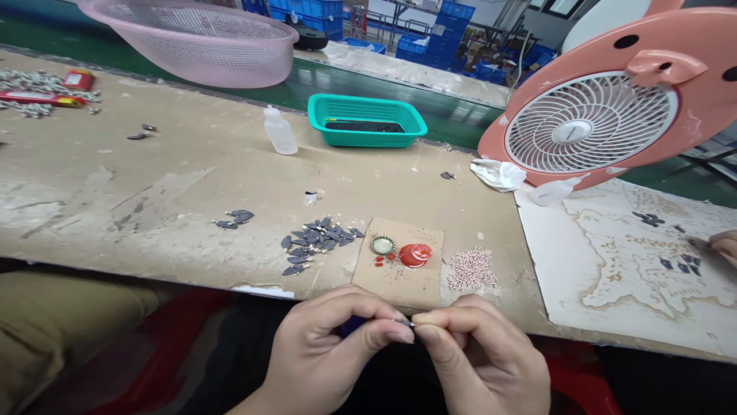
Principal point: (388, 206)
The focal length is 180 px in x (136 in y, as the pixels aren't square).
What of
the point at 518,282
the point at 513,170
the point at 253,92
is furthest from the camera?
the point at 253,92

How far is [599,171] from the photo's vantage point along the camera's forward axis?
11.81 inches

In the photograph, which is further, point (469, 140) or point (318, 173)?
point (469, 140)

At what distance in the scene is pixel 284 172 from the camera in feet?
0.957

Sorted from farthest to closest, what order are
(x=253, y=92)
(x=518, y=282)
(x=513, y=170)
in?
(x=253, y=92) → (x=513, y=170) → (x=518, y=282)

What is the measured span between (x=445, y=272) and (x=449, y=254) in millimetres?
33

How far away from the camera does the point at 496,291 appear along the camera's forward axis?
9.20 inches

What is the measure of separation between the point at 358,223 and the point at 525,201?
0.328 m

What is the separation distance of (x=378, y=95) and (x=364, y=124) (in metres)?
0.265

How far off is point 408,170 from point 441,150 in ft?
0.412

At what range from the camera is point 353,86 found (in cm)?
55.9

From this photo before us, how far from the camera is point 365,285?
208 mm

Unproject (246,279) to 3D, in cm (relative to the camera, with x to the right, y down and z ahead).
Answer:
(-14.9, 10.2, 19.2)

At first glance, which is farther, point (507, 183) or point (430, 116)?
point (430, 116)

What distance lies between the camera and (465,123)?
1.745ft

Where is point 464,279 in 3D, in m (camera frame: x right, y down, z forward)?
(0.100, 0.124, 0.235)

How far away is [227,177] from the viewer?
267mm

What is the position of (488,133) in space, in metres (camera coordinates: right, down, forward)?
(0.207, -0.200, 0.372)

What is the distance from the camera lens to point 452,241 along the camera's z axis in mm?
271

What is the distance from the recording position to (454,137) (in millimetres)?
461

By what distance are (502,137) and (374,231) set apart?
0.350 meters

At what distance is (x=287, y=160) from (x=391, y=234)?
24.2 cm
